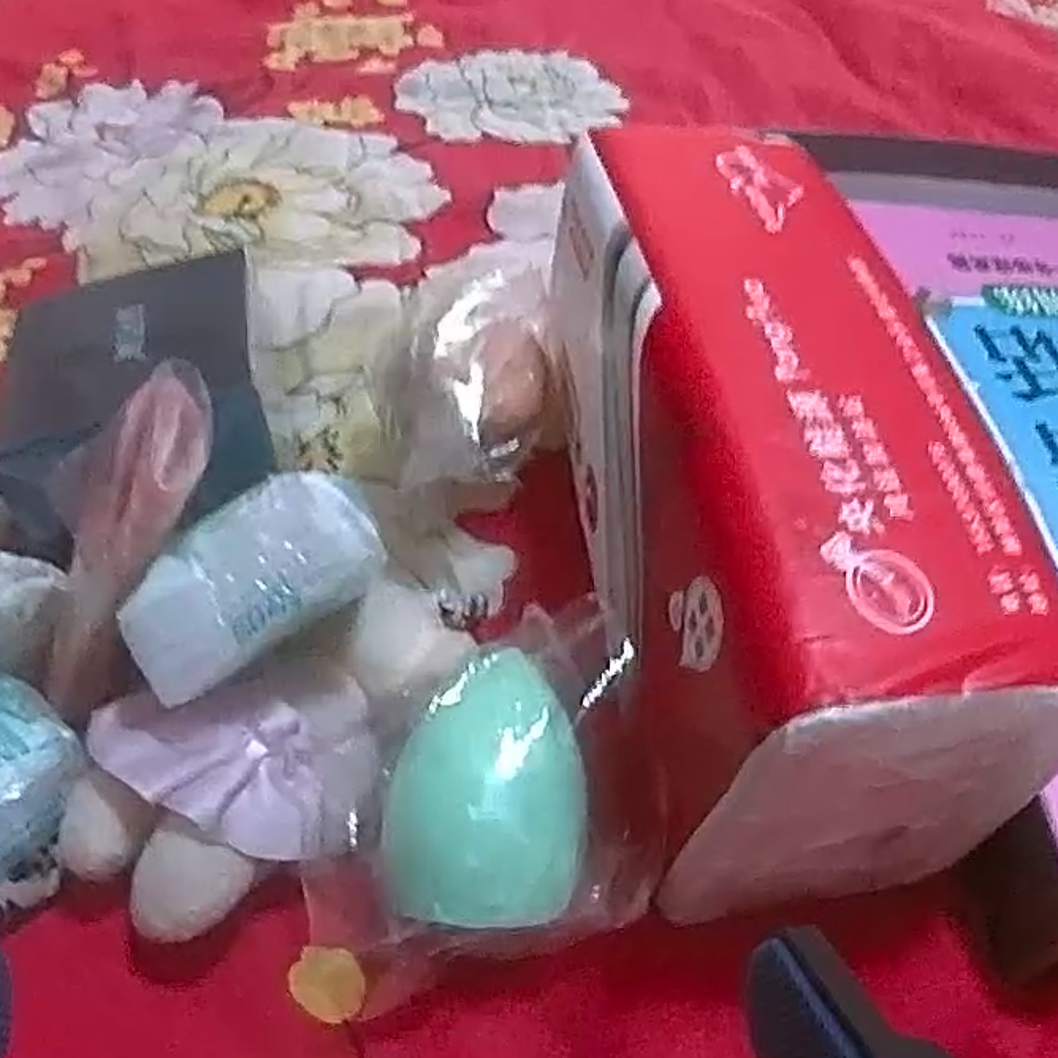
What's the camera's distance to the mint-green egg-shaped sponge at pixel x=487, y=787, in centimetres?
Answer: 18.3 centimetres, roughly.
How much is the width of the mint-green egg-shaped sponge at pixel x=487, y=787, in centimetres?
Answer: About 4.0 centimetres across.
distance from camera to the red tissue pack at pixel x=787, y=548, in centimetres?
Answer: Close to 15.1 centimetres.
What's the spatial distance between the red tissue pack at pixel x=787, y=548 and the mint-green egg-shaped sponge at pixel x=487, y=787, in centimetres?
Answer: Around 7.1 centimetres.
